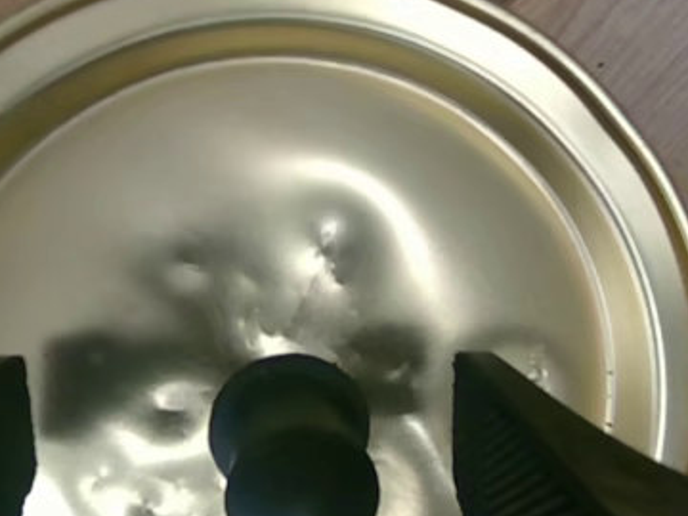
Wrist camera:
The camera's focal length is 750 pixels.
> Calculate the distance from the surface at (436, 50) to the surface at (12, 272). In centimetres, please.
About 8.7 centimetres
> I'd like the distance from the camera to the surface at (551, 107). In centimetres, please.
About 13.5 centimetres
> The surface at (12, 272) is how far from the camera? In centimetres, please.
About 13.5 centimetres
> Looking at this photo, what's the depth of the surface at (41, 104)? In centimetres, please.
About 12.7 centimetres
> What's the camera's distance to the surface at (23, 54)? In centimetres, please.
About 12.1 centimetres
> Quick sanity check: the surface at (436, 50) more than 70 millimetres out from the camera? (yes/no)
Yes
